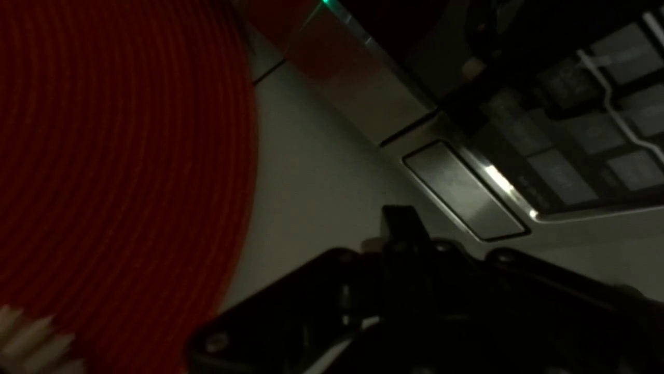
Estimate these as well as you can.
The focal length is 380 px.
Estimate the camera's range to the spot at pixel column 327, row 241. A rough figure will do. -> 189 millimeters
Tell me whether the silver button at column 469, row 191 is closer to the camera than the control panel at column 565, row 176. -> no
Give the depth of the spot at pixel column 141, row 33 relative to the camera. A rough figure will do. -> 167 millimeters
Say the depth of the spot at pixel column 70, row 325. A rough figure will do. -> 126 millimeters
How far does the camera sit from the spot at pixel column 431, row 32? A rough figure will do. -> 136 millimeters
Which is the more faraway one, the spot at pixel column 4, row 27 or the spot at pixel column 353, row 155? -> the spot at pixel column 353, row 155
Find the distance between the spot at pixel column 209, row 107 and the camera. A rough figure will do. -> 174 millimeters
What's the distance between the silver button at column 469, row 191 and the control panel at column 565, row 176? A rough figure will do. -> 41 millimeters
